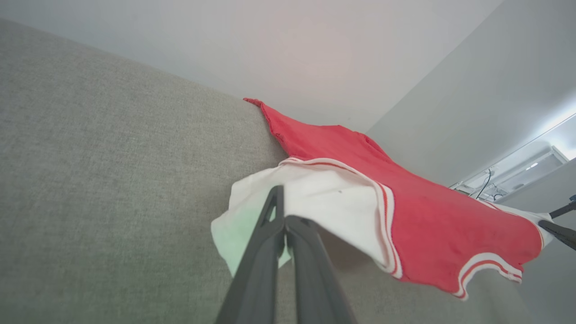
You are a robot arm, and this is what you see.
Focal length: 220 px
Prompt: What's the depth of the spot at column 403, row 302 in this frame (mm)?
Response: 237 millimeters.

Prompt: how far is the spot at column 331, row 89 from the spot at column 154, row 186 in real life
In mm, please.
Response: 526 millimeters.

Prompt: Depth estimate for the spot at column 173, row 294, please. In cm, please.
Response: 13.6 centimeters.

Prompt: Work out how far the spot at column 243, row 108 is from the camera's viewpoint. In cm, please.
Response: 32.3 centimeters.

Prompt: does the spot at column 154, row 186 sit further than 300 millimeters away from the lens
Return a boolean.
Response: False

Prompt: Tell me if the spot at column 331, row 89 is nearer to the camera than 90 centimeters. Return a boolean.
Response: True

